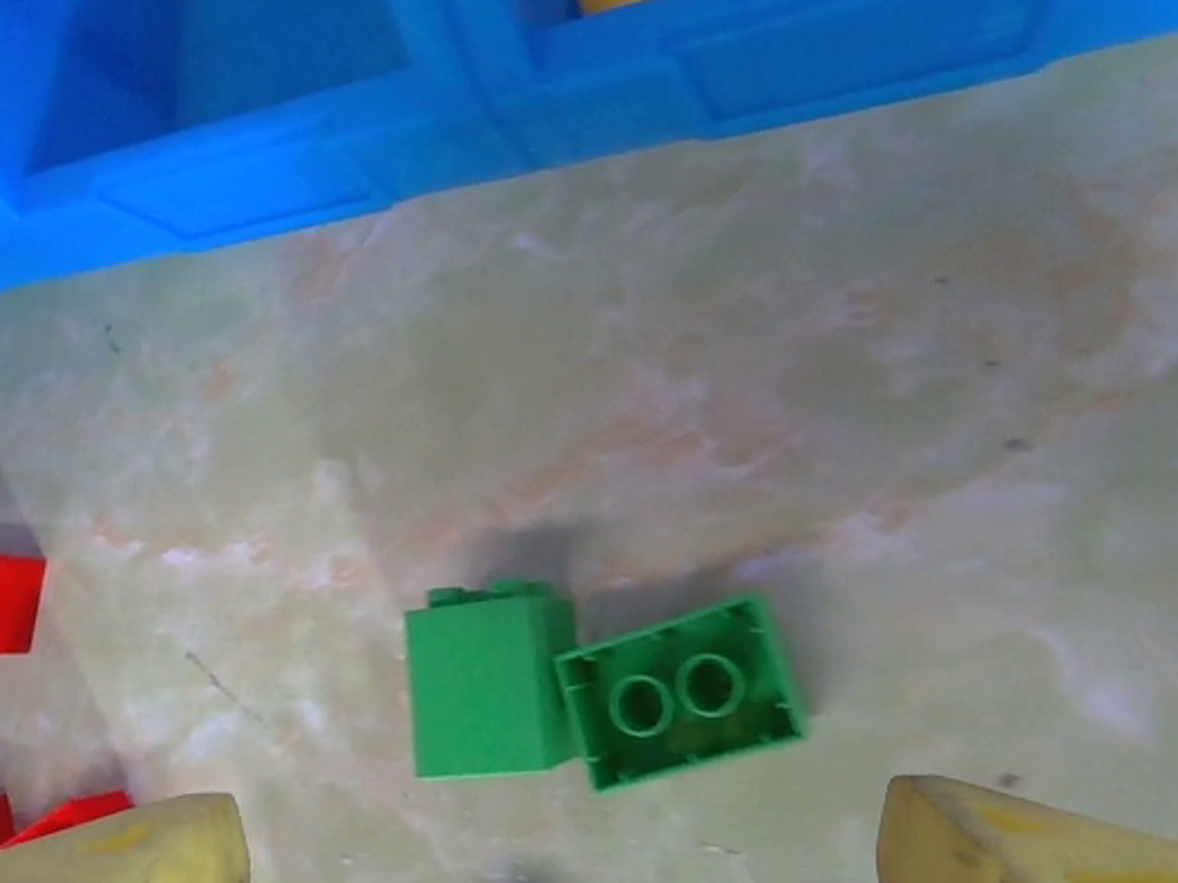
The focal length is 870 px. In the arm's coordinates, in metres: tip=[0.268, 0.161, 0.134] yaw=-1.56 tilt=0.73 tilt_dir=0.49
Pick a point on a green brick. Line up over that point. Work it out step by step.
Green brick: pixel (486, 703)
Going straight down, the gripper lands at: (739, 743)
Error right in the picture ≈ -0.053 m
Error up in the picture ≈ 0.009 m
Picture right, in the arm's axes = (cos(yaw), sin(yaw)) = (cos(-1.56), sin(-1.56)) = (0.011, -1.000)
Picture up, in the arm's axes = (-sin(yaw), cos(yaw)) = (1.000, 0.011)
Move = error right * picture right + error up * picture up = -0.053 * (0.011, -1.000) + 0.009 * (1.000, 0.011) = (0.008, 0.053) m
New position = tip + move = (0.268, 0.161) + (0.008, 0.053) = (0.276, 0.214) m
Length of the move = sqrt(0.008^2 + 0.053^2) = 0.054 m
Lined up before the move (within 0.02 m)? 0.054 >= 0.02, so no
